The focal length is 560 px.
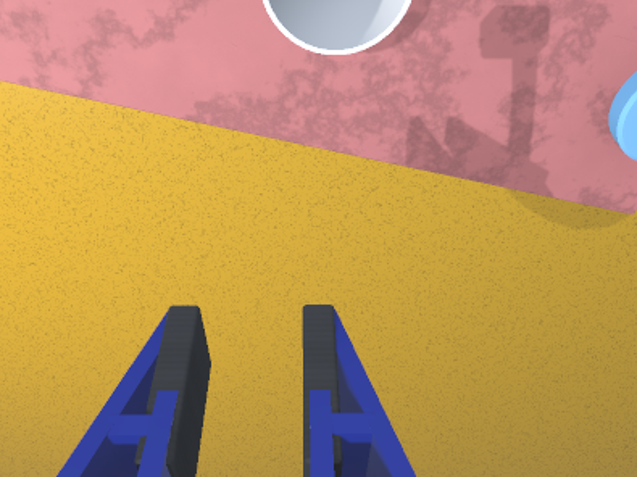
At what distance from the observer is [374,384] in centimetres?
179.8

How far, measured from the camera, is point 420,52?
1.374 feet

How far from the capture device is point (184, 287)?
1510 millimetres

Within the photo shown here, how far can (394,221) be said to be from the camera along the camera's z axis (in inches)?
53.00

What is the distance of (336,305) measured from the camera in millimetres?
1549

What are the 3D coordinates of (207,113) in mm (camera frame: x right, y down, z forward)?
(-91, -102, 454)

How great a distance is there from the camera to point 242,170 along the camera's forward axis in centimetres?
125.2

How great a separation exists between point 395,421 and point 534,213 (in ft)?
3.170

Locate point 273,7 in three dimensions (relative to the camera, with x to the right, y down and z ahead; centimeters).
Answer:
(-2.5, -13.0, 31.4)

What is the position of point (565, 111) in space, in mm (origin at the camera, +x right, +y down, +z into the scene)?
(197, -101, 450)

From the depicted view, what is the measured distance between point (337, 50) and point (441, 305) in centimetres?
129.3

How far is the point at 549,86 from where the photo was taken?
43.6cm

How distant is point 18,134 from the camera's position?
119.7 centimetres

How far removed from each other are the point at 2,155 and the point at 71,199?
0.563 ft

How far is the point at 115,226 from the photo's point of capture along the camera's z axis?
1367 mm
